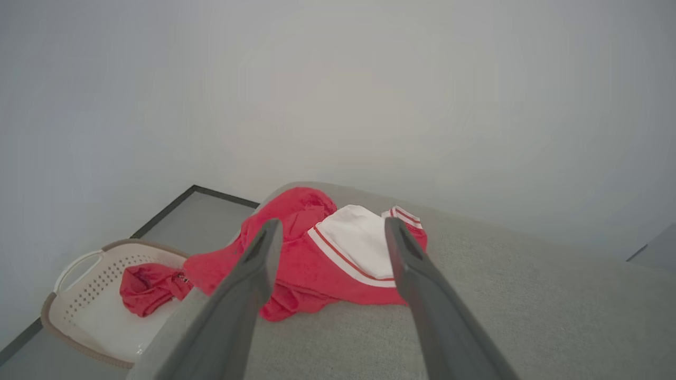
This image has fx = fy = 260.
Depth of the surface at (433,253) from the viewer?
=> The surface at (433,253) sits about 364 millimeters away.
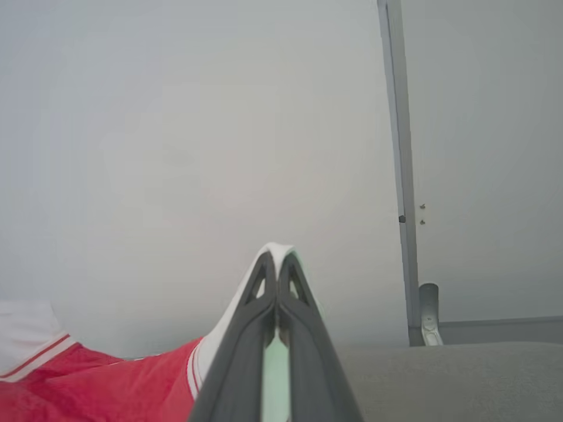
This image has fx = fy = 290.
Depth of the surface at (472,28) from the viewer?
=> The surface at (472,28) sits about 443 millimeters away.
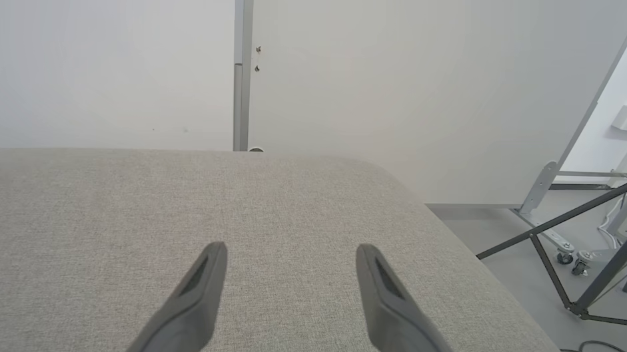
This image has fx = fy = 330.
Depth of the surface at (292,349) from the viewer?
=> The surface at (292,349) sits about 219 millimeters away.
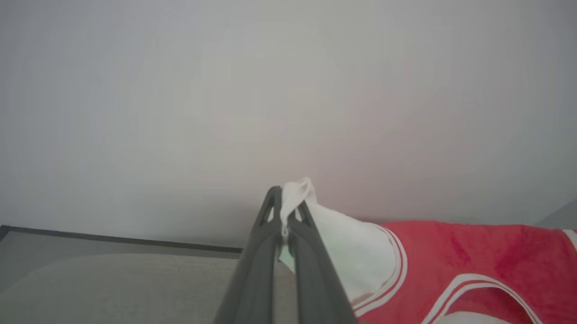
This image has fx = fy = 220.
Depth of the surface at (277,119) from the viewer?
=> The surface at (277,119) sits about 303 millimeters away.
